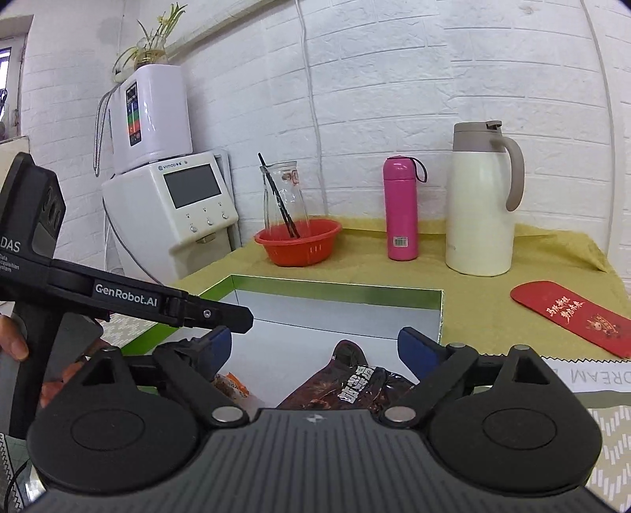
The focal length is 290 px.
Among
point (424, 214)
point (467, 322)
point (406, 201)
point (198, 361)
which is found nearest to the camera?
point (198, 361)

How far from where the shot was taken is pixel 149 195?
0.649 metres

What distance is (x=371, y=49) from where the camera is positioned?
1.664 feet

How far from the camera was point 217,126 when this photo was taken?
77.6 cm

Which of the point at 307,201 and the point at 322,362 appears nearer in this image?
the point at 322,362

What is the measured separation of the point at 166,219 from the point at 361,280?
48.0 cm

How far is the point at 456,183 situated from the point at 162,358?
19.50 inches

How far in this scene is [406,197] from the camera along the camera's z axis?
20.66 inches

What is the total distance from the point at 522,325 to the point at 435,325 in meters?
0.132

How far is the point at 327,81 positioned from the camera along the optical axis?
584 millimetres

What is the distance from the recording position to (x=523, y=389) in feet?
0.171

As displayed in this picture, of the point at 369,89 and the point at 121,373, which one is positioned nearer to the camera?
the point at 121,373

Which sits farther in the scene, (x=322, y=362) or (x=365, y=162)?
(x=365, y=162)

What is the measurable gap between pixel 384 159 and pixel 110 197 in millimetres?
842

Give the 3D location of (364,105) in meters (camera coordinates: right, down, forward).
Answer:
(0.105, -0.323, 0.567)

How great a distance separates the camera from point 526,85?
1.255 feet

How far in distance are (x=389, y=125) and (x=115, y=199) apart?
2.685 feet

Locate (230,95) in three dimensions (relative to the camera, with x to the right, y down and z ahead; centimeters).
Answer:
(-24.2, -45.3, 71.9)

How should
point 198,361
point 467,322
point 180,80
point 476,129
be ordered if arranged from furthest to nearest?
1. point 180,80
2. point 476,129
3. point 467,322
4. point 198,361

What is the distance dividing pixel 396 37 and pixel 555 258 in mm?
550

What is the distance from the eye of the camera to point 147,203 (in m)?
0.666

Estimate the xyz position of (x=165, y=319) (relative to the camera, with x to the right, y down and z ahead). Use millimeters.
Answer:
(-80, 34, 139)

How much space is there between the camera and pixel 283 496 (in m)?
0.032
